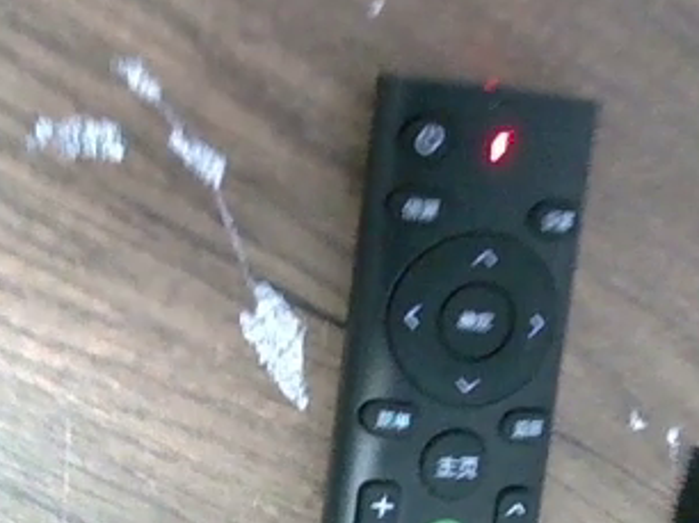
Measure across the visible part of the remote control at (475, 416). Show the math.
Actual size ~ 3.7 cm
Edges: (342, 397), (550, 427)
Size in pixels = sqrt((550 - 342)**2 + (427 - 397)**2) = 210 px
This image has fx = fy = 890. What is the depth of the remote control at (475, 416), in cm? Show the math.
Distance = focal length * actual size / size in pixels = 890 * 3.7 / 210 = 15.7 cm
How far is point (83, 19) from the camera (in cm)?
15.0
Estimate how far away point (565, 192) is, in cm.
15.2
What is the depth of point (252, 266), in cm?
15.9
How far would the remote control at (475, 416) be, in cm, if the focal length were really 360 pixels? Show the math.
Distance = focal length * actual size / size in pixels = 360 * 3.7 / 210 = 6.3 cm
